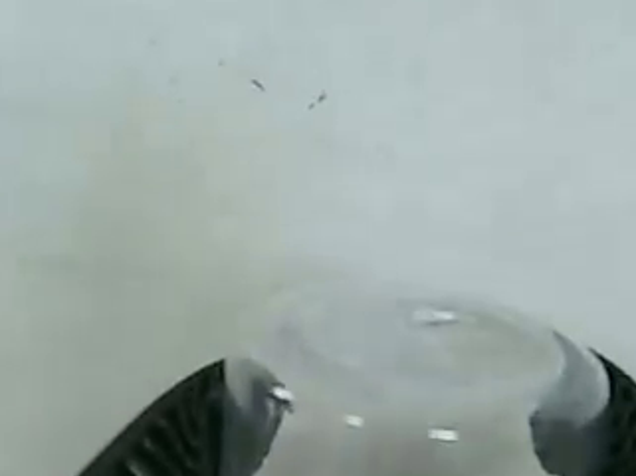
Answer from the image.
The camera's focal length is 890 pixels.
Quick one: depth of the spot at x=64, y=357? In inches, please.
6 in
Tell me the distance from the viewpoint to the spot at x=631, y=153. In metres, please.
0.13 m
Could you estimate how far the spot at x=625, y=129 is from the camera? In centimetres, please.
13 cm
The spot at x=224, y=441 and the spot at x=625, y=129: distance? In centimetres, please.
7 cm
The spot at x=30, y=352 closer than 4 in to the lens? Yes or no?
No
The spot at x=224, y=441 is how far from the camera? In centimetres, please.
12 cm
